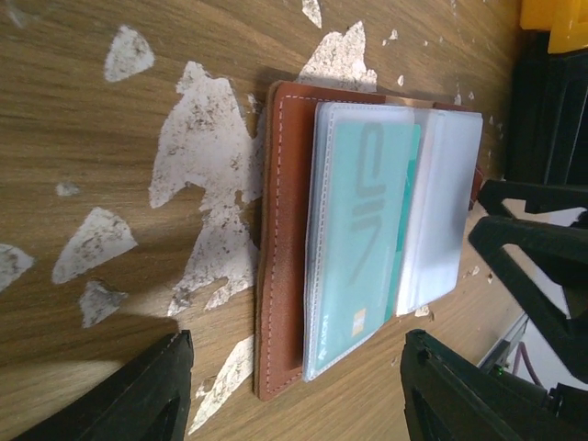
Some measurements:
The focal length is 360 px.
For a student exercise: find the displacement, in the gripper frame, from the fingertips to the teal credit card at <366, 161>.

right 0.9 inches, up 1.6 inches, forward 1.7 inches

